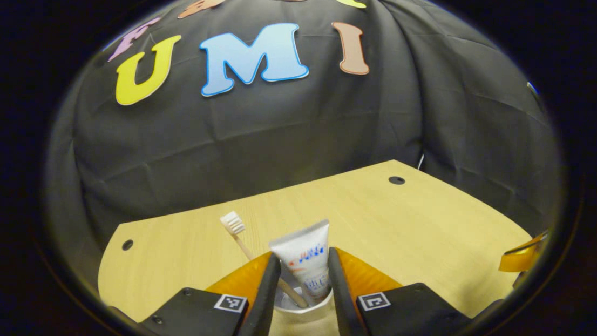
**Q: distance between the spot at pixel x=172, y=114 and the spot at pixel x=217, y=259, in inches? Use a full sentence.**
The segment joining the spot at pixel x=172, y=114 and the spot at pixel x=217, y=259 has a length of 21.9 inches.

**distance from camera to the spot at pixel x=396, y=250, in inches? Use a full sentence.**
In this image, the depth of the spot at pixel x=396, y=250 is roughly 9.8 inches.

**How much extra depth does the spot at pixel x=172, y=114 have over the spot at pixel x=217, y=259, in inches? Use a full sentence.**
The spot at pixel x=172, y=114 is more remote from the camera than the spot at pixel x=217, y=259 by 8.0 inches.

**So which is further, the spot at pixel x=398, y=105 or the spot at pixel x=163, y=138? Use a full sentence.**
Depth comparison of the spot at pixel x=398, y=105 and the spot at pixel x=163, y=138: the farther is the spot at pixel x=398, y=105.

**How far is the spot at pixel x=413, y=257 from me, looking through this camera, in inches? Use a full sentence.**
From where the picture was taken, the spot at pixel x=413, y=257 is about 8.7 inches away.

